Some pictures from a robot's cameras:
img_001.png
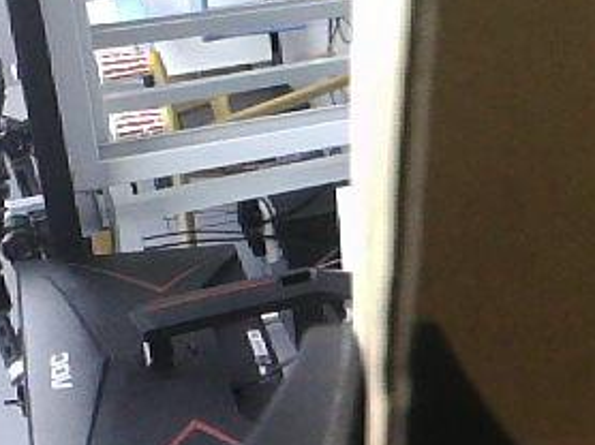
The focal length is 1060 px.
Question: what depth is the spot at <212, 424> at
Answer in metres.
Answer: 2.54 metres

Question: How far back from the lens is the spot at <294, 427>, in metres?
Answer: 0.09 metres

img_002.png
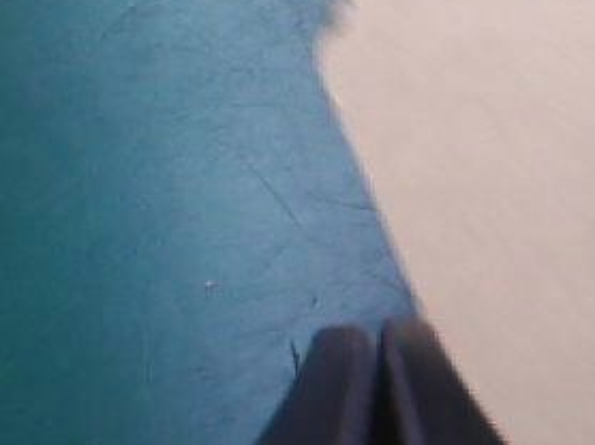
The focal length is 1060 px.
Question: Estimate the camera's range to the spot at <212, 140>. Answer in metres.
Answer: 0.30 metres

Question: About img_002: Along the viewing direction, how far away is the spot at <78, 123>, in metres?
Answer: 0.31 metres

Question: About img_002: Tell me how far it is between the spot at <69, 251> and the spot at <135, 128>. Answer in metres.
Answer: 0.04 metres

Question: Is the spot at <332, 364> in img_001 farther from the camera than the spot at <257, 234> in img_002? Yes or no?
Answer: No

